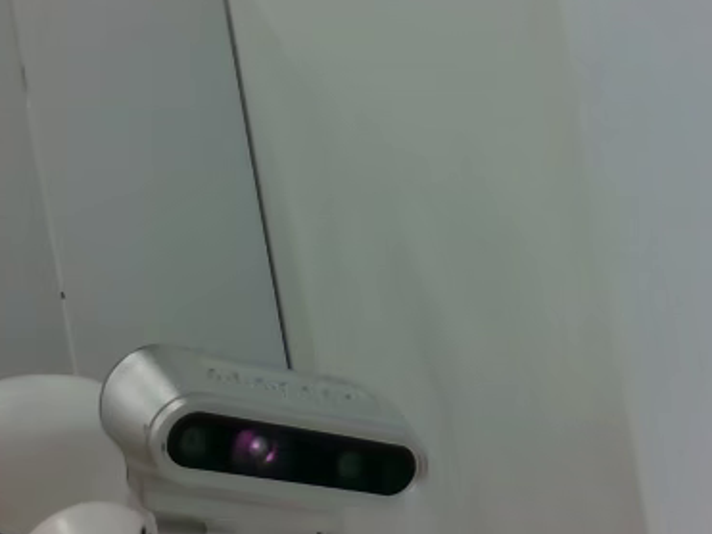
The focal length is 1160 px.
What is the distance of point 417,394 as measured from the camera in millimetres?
1434

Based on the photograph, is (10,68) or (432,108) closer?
(432,108)

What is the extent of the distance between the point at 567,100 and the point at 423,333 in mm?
427

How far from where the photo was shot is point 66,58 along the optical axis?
1785 millimetres

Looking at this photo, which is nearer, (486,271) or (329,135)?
(486,271)

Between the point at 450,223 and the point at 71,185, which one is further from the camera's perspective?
the point at 71,185

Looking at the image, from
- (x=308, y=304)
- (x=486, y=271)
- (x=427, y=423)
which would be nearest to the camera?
(x=486, y=271)

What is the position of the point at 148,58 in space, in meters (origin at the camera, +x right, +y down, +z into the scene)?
(-0.322, -0.325, 1.822)

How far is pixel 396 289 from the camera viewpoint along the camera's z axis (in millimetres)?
1449

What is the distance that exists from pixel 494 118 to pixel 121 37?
0.840 m

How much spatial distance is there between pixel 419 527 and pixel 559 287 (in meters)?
0.499

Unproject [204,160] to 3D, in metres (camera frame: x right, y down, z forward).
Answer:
(-0.237, -0.167, 1.821)

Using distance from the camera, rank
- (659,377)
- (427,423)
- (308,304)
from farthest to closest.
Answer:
(308,304) > (427,423) > (659,377)

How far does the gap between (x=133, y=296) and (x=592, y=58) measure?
113.8 centimetres

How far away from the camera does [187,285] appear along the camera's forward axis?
1.792m

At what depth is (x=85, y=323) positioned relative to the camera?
174.1cm

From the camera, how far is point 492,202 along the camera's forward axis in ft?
3.951

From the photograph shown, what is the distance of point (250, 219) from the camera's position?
183.0cm

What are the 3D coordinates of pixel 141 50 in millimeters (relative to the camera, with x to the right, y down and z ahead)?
(-334, -336, 1820)

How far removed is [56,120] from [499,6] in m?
0.863

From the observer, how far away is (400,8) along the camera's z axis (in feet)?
4.381

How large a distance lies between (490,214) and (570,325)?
169 millimetres

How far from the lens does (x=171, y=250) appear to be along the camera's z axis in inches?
70.48
